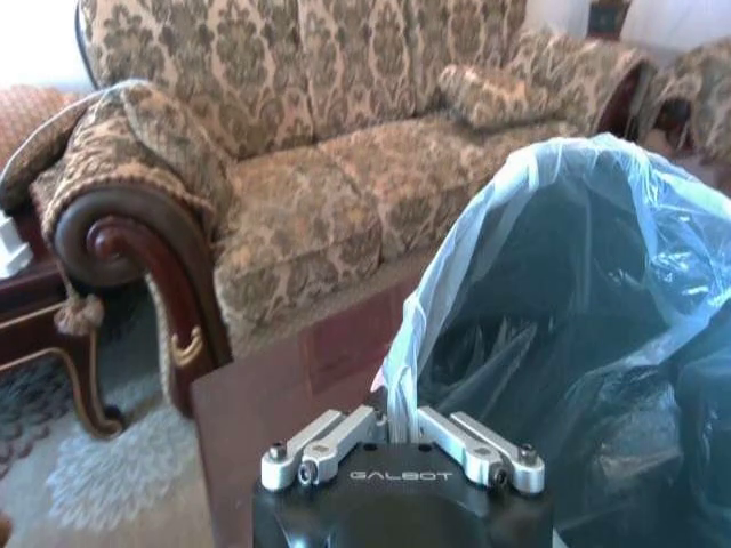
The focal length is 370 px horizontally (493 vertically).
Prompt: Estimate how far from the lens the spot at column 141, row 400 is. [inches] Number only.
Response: 49.9

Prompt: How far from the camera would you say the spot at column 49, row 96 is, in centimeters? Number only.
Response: 121.2

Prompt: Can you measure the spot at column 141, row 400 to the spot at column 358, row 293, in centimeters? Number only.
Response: 79.4

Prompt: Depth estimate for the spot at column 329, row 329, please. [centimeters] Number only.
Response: 74.4

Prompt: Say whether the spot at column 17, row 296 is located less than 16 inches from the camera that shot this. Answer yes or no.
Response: no

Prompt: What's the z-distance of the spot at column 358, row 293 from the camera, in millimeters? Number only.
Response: 1251

